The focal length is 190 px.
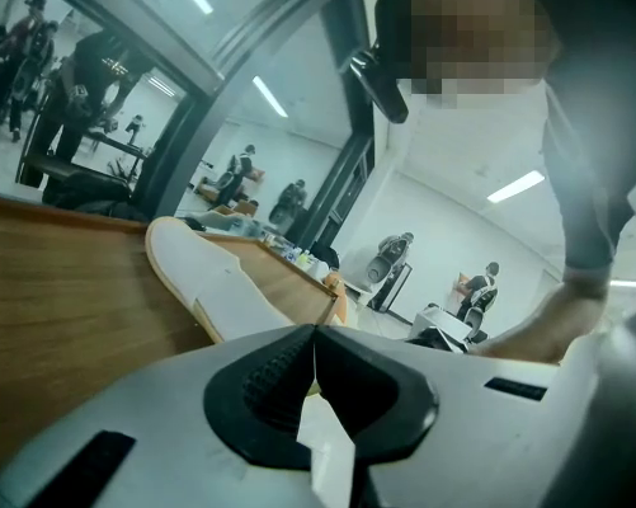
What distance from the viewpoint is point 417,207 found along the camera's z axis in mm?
3478

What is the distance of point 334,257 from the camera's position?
2.51 metres

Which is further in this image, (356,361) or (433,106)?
(433,106)

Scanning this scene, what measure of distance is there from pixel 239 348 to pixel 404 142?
135.34 inches

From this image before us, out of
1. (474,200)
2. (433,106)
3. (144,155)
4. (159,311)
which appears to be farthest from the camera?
(474,200)

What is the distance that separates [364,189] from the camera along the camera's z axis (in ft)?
9.59

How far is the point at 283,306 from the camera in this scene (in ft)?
1.02

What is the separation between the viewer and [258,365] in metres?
0.07

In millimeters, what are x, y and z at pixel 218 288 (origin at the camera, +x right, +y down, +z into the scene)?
(-105, 39, 191)

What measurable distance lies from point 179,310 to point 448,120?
3062 mm

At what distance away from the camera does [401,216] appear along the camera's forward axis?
11.594 feet

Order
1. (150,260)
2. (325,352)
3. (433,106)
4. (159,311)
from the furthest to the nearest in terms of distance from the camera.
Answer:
(433,106) → (150,260) → (159,311) → (325,352)

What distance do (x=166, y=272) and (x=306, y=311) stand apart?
0.23 m

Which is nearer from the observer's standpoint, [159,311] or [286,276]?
[159,311]

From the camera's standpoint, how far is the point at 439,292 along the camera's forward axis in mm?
3402

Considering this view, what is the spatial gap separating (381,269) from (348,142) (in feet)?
5.45

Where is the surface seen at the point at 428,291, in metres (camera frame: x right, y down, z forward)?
(2.135, 0.753, 3.454)

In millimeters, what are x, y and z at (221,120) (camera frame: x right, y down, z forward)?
(-330, -455, 519)

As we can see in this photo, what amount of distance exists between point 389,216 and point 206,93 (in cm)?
359.6

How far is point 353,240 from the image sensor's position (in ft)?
10.60

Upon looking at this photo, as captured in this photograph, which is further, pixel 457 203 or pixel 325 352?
pixel 457 203

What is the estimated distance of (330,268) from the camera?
2454 millimetres

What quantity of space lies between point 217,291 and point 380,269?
2507 millimetres
